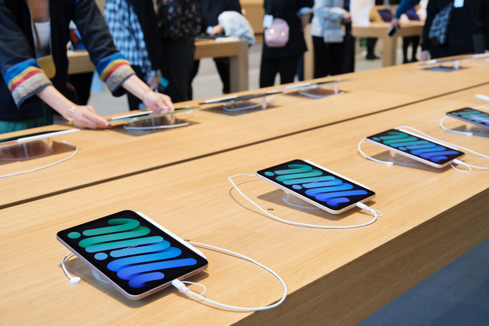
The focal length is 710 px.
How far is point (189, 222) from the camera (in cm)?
182.0
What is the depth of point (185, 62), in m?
3.906
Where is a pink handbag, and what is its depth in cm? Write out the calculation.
Location: (277, 34)
Endpoints: (272, 47), (282, 19)
Size in pixels = √((282 - 272)² + (47 - 19)²) = 30 px
Real size ≈ 19.1 cm
Depth = focal length · real size / size in pixels = 710 · 19.1 / 30 = 452.0 cm
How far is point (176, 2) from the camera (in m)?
3.717
